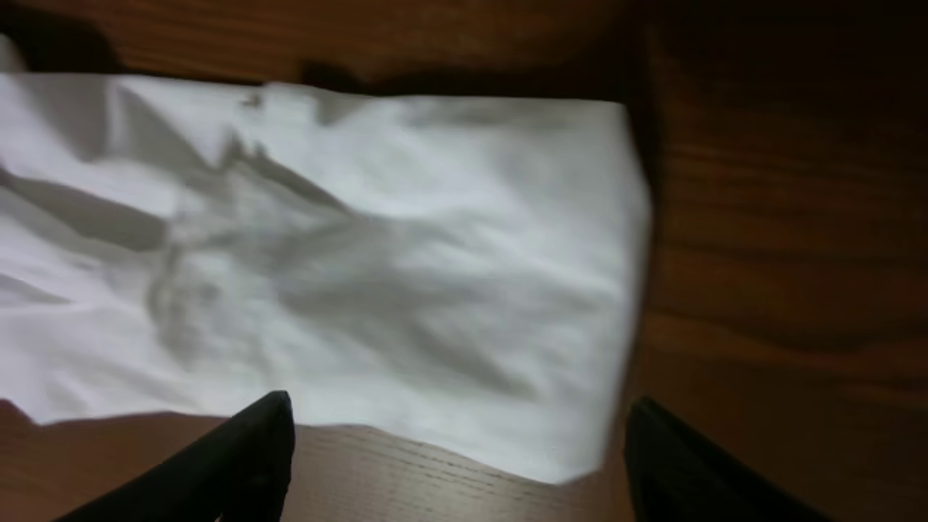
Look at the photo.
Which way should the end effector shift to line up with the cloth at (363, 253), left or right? Left
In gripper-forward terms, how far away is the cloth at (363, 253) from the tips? ~11.6 cm
